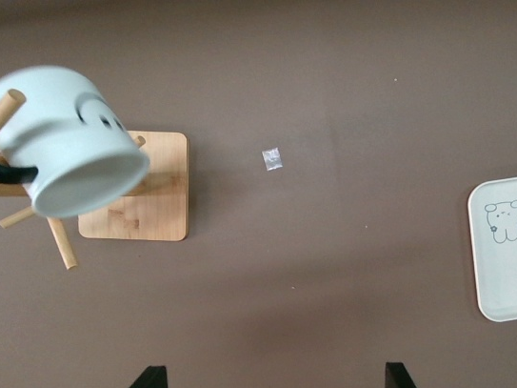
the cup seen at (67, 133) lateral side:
left
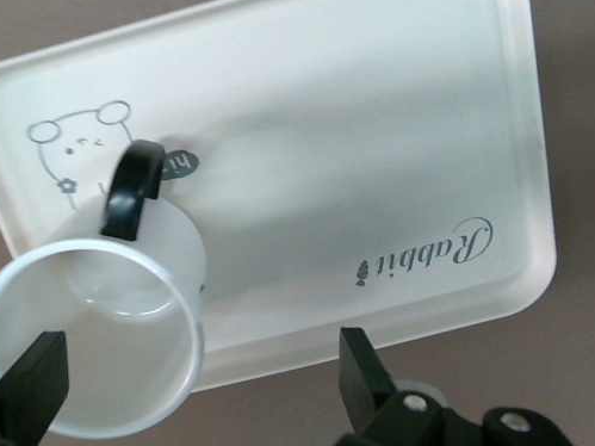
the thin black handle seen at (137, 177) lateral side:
left
